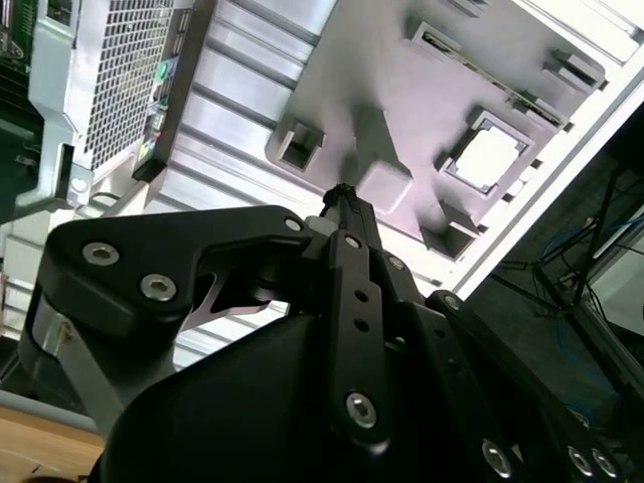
1. How far away from the viewer does the spot at pixel (x=130, y=32) sit (centimeters)?
22.1
2. How far does the camera sit from the spot at pixel (x=467, y=154) (centimeters)?
34.5
3. Estimate the camera's range to the spot at pixel (x=322, y=39). Measure in centimeters.
31.7
4. Estimate the distance that separates the spot at pixel (x=467, y=378) and the spot at pixel (x=322, y=39). Measure in centimeters.
30.2
